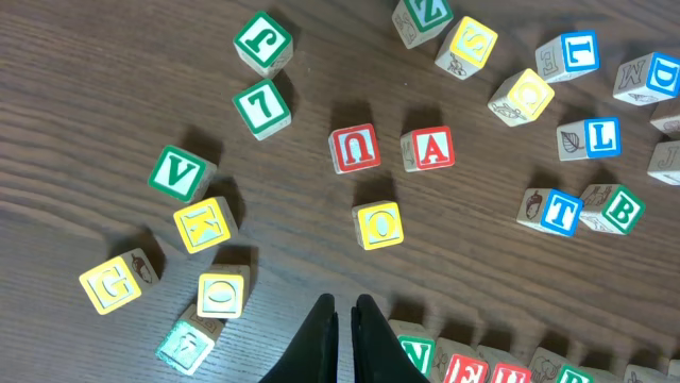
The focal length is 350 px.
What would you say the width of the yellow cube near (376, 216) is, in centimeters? 3.4 centimeters.
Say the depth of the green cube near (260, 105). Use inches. 9.3 inches.
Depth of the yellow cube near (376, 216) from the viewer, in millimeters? 246 millimeters.
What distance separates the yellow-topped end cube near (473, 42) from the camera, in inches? 10.0 inches.
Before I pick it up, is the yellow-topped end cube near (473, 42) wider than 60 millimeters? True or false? False.
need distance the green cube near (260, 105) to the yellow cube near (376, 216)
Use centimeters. 11.1 centimeters.
